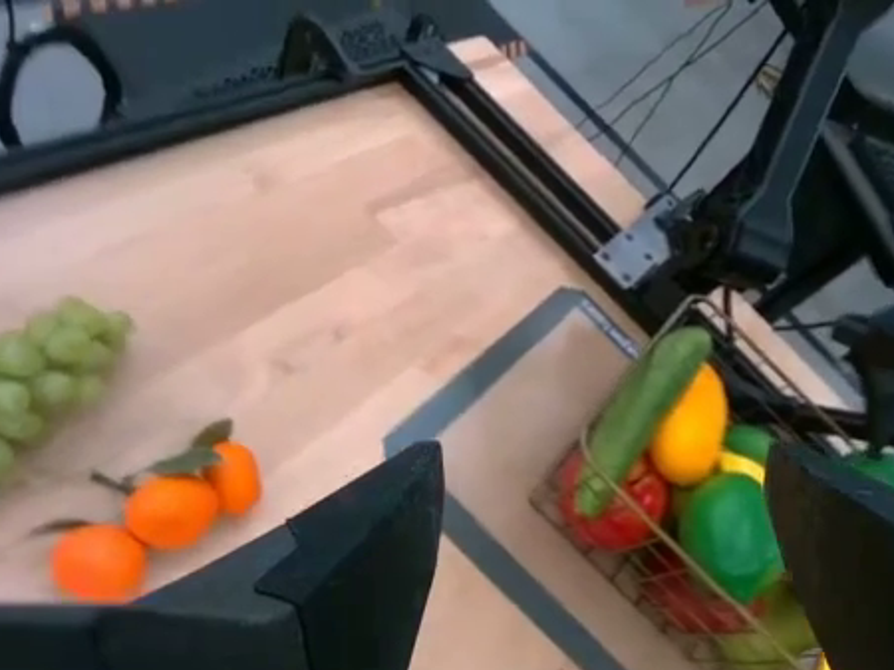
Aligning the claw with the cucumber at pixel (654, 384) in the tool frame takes 7 cm to the right and 11 cm down.
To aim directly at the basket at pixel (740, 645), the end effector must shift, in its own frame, down.
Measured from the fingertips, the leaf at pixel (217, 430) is 34 cm away.
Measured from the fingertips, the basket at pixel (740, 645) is 43 cm away.
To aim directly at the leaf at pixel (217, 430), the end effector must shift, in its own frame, down.
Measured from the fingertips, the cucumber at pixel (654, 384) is 35 cm away.
